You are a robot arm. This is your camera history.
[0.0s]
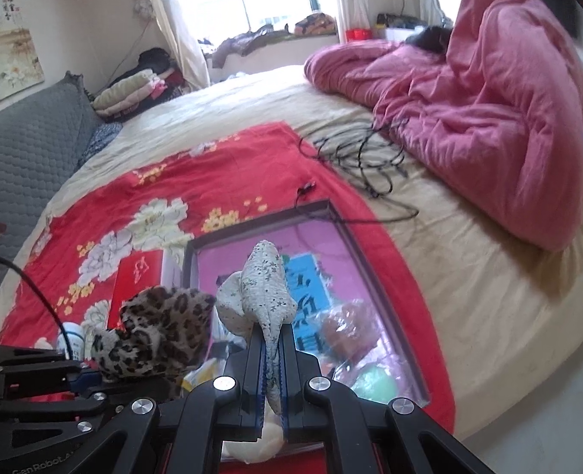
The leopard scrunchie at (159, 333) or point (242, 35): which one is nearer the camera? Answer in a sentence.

Measured from the camera, the closer of the leopard scrunchie at (159, 333) and point (242, 35) is the leopard scrunchie at (159, 333).

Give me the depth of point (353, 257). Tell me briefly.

The camera is separated from point (353, 257) by 34.0 cm.

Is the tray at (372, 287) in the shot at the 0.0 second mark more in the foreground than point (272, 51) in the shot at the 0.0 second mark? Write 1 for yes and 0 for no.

1

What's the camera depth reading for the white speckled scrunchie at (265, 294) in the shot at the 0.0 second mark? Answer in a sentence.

The distance from the camera to the white speckled scrunchie at (265, 294) in the shot at the 0.0 second mark is 11.7 cm.

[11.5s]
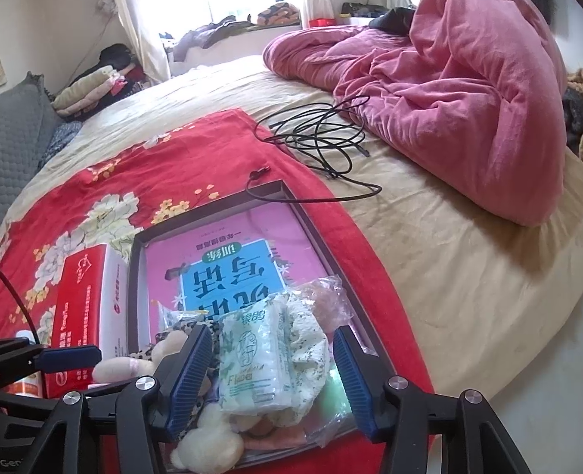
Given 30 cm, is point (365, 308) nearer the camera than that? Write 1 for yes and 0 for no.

1

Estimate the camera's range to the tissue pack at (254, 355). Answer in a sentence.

From the viewpoint of this photo, the tissue pack at (254, 355) is 15.5 cm away.

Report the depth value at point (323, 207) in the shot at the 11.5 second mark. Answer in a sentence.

The distance from the camera to point (323, 207) in the shot at the 11.5 second mark is 34.2 cm.

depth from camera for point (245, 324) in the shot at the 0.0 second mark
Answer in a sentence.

Relative to the camera, point (245, 324) in the shot at the 0.0 second mark sits at a depth of 12.1 cm.

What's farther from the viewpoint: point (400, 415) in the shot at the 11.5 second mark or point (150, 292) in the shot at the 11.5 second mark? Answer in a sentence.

Comparing how far point (400, 415) in the shot at the 11.5 second mark and point (150, 292) in the shot at the 11.5 second mark are from the camera, the farther is point (150, 292) in the shot at the 11.5 second mark.

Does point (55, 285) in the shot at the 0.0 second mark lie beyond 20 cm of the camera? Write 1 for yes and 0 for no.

1

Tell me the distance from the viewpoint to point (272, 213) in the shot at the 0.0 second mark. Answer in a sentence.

Seen from the camera, point (272, 213) in the shot at the 0.0 second mark lies at a depth of 39.4 cm.

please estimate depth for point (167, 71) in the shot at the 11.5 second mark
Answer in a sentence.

Point (167, 71) in the shot at the 11.5 second mark appears at a camera distance of 186.3 cm.

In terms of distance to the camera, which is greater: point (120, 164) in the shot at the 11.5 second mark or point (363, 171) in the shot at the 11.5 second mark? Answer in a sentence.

Between point (120, 164) in the shot at the 11.5 second mark and point (363, 171) in the shot at the 11.5 second mark, the more distant from the lens is point (120, 164) in the shot at the 11.5 second mark.

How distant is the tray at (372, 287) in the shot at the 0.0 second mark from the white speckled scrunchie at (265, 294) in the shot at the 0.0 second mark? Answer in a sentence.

The actual distance between the white speckled scrunchie at (265, 294) in the shot at the 0.0 second mark and the tray at (372, 287) in the shot at the 0.0 second mark is close to 21.2 cm.

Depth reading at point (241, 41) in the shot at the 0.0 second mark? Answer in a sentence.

The z-distance from the camera to point (241, 41) in the shot at the 0.0 second mark is 223.5 cm.

